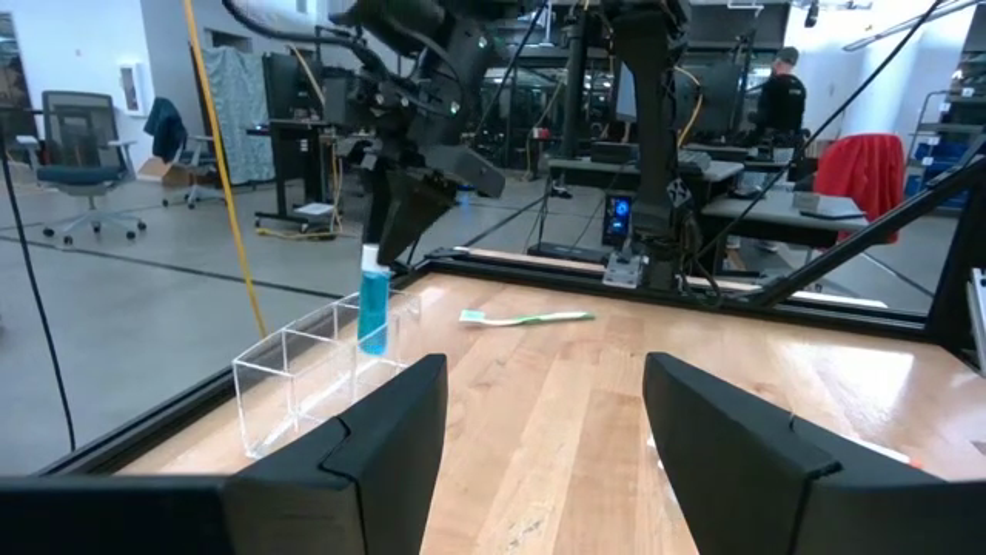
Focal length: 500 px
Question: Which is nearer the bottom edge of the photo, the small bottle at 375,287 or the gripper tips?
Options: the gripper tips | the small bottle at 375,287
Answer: the gripper tips

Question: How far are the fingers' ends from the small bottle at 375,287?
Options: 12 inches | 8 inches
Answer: 12 inches

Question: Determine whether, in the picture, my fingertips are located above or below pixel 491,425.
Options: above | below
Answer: above

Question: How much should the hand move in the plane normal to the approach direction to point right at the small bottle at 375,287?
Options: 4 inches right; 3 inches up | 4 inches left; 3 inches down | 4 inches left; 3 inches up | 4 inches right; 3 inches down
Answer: 4 inches left; 3 inches down

